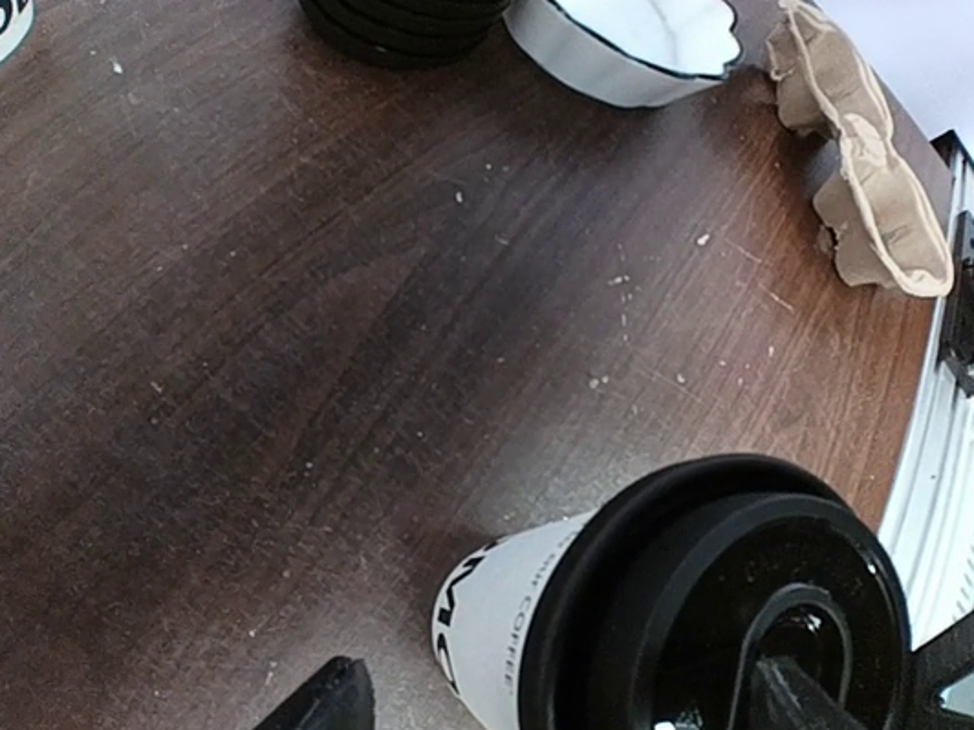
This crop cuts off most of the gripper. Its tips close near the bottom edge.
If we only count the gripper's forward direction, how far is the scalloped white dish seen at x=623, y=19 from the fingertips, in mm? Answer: 293 millimeters forward.
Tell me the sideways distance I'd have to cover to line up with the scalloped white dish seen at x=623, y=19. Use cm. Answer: About 3.5 centimeters right, I think.
